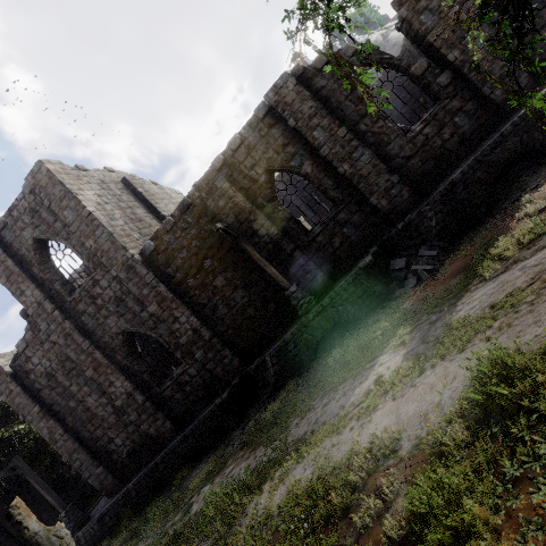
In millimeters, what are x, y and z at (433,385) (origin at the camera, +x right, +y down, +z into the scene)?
(2905, 1997, 6662)

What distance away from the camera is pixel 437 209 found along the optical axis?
11.6 meters

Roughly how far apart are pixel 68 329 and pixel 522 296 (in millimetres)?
17950

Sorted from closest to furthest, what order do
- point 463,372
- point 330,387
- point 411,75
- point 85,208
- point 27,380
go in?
point 463,372
point 330,387
point 411,75
point 85,208
point 27,380

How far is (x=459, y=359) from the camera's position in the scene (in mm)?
6636

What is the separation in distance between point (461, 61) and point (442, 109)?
5.32 feet

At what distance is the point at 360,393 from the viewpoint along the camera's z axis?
8765mm

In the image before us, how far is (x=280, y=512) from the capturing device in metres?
7.64

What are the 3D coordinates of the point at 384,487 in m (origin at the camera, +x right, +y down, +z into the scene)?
(1.65, 3.13, 5.60)

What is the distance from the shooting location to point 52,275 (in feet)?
58.0

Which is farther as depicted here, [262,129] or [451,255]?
[262,129]

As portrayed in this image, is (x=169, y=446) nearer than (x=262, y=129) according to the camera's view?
No

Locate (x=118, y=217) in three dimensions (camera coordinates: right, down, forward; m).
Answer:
(-7.57, -2.83, 18.01)

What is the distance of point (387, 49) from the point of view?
66986 millimetres

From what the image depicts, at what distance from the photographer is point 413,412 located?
257 inches

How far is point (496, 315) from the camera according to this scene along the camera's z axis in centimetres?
673

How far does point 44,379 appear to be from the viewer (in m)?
18.9

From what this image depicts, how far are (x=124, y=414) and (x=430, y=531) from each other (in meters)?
16.9

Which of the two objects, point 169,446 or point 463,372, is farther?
point 169,446

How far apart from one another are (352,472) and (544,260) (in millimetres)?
5333

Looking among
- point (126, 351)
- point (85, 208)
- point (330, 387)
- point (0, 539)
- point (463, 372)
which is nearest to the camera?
point (463, 372)

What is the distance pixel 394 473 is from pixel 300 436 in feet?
13.1

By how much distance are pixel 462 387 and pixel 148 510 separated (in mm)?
13959
